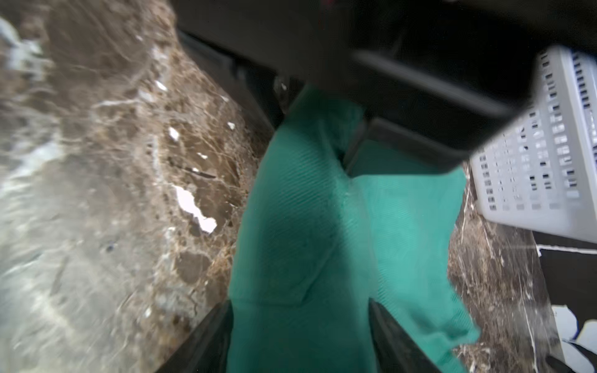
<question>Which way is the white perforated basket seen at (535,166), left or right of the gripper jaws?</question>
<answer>right</answer>
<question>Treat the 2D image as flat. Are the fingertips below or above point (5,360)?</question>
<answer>above</answer>
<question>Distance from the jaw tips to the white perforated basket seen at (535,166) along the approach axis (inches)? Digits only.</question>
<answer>6.3</answer>
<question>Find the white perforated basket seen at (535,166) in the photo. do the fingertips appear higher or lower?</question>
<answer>lower</answer>
